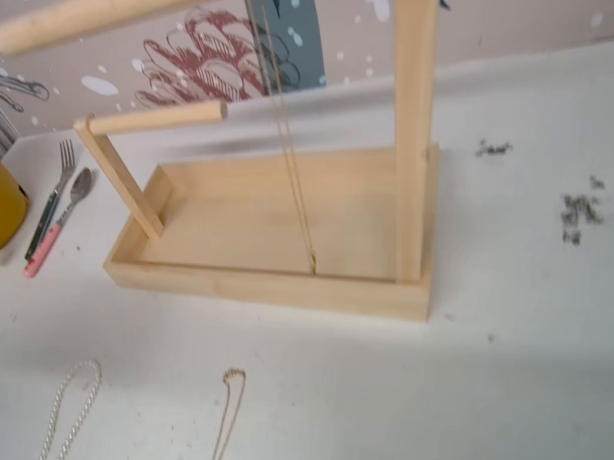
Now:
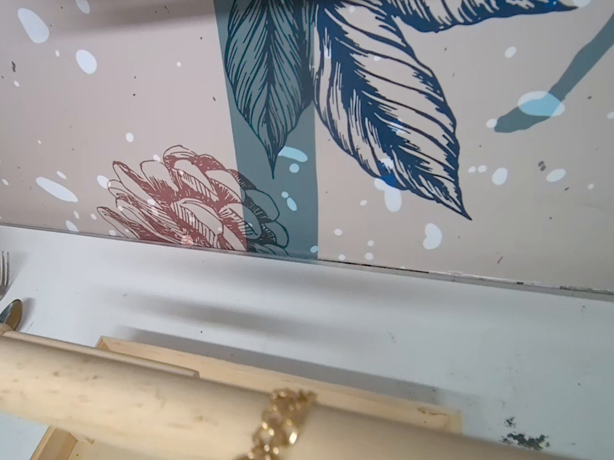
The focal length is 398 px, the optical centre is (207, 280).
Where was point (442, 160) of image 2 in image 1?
out of view
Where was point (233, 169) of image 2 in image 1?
[245, 18]
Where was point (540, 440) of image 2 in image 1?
[506, 148]
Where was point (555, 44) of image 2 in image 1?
out of view
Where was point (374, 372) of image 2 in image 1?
[374, 142]
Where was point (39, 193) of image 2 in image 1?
[85, 94]
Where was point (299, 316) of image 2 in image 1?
[312, 124]
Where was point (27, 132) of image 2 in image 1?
hidden
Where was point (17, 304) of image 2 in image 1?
[86, 172]
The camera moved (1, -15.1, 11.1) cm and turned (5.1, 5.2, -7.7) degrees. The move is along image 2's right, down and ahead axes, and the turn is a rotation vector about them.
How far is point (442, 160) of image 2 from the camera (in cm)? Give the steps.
In image 1: out of view, so can't triangulate
Estimated depth ≈ 35.6 cm
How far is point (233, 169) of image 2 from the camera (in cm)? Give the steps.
In image 1: (245, 18)
Lens distortion: small, but non-square pixels can throw off triangulation
Estimated depth ≈ 44.1 cm
